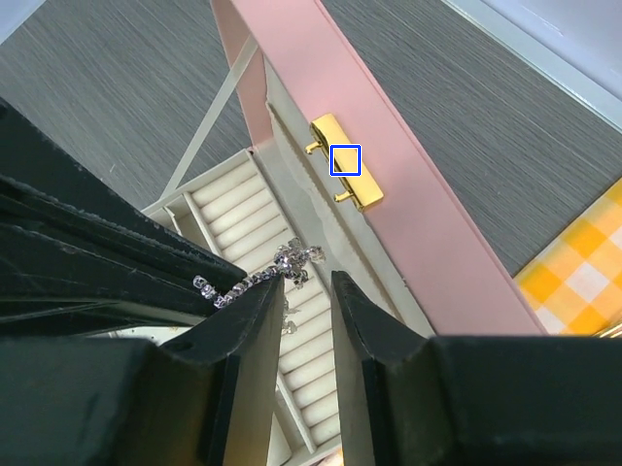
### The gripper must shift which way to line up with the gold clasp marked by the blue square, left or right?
right

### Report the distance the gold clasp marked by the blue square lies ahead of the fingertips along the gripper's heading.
0.7 centimetres

